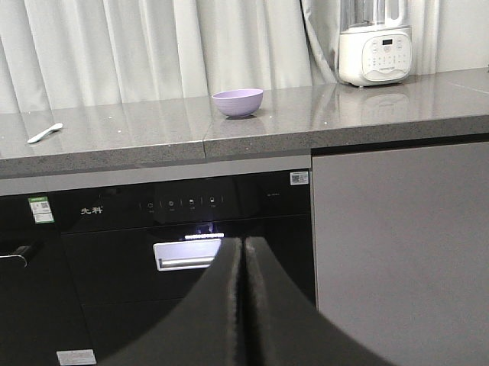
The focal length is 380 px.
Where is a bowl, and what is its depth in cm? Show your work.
Pixel: (240, 102)
Endpoints: (214, 102), (260, 102)
Apparent size = 260 − 214 = 46 px
True size ≈ 12.0 cm
Distance from the camera = focal length × true size ÷ apparent size = 380 × 12.0 ÷ 46 = 99.1 cm
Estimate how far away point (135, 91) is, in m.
1.410
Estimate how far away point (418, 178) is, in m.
0.827
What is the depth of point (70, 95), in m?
1.430
